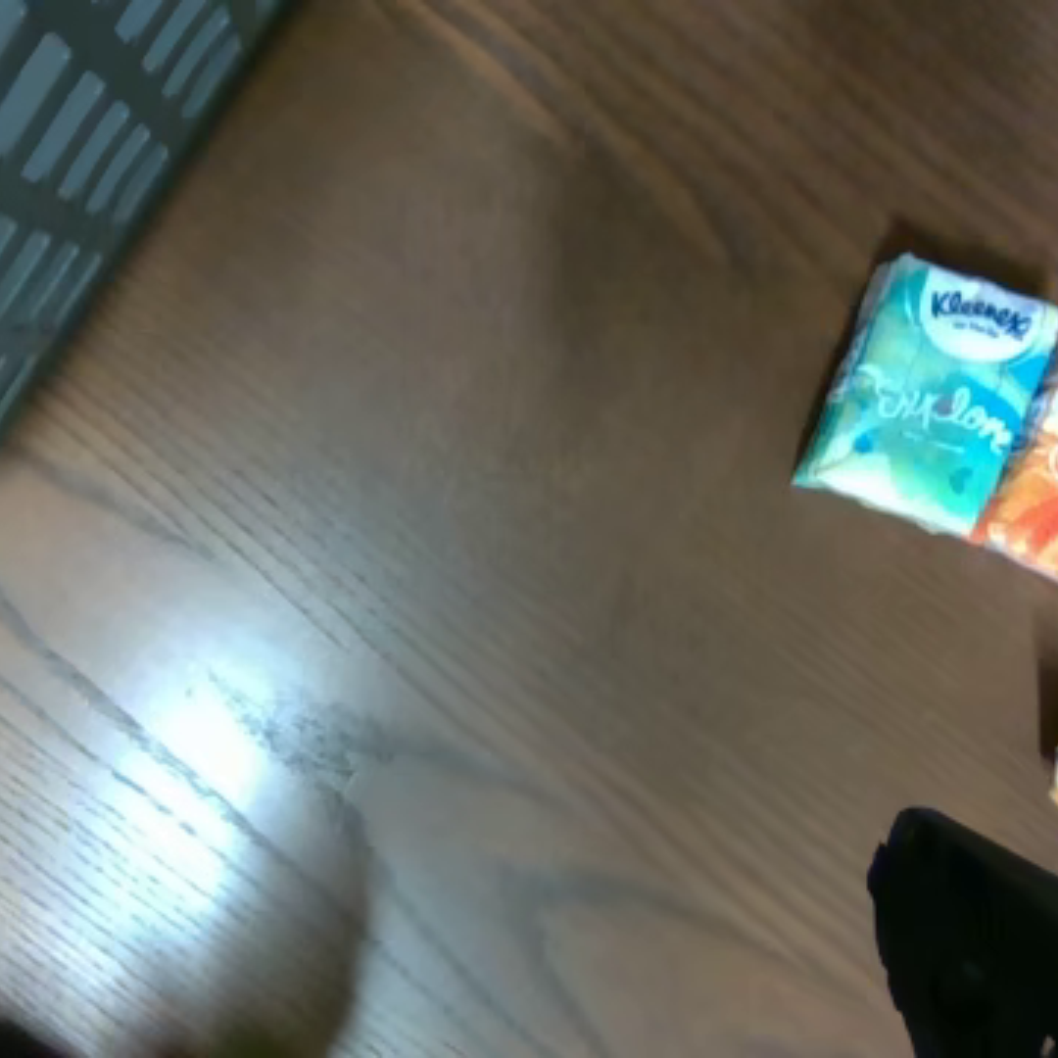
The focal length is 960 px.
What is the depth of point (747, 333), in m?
0.314
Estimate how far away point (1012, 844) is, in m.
0.326
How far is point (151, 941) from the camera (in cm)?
35.0
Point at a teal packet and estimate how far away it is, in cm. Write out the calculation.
Location: (956, 339)
Endpoints: (888, 509), (974, 278)
Size in pixels = sqrt((974 - 888)^2 + (509 - 278)^2) = 246 px
Real size: about 7.3 cm
Distance = focal length * real size / size in pixels = 960 * 7.3 / 246 = 28.5 cm
